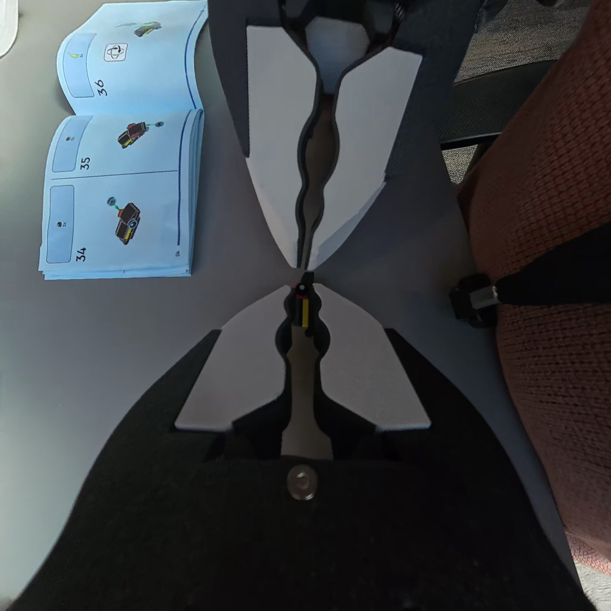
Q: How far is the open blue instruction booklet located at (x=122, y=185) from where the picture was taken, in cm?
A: 17.5 cm
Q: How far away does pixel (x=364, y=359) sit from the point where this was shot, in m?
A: 0.082 m
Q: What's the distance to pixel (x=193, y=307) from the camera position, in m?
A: 0.170 m
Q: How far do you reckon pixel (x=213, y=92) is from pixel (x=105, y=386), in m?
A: 0.232 m
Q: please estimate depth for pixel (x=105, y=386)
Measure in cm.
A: 16.1 cm
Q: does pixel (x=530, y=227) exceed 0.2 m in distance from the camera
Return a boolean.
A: False
